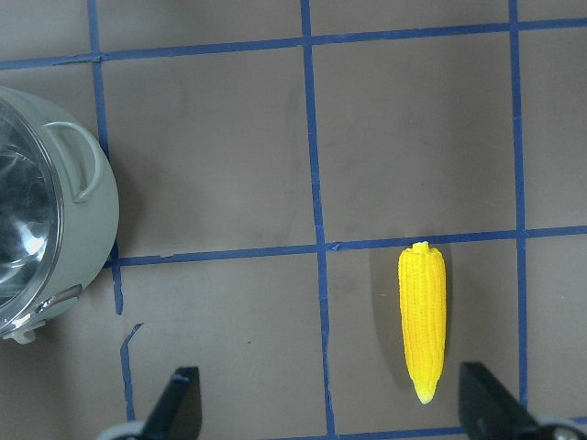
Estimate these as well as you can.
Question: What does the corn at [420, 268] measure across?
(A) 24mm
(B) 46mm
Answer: (B) 46mm

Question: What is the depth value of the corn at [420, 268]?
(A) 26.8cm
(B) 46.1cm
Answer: (B) 46.1cm

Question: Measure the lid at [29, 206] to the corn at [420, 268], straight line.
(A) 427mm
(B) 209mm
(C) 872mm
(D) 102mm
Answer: (A) 427mm

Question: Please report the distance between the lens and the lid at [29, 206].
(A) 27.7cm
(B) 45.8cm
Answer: (B) 45.8cm

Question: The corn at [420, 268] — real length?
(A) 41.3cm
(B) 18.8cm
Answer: (B) 18.8cm

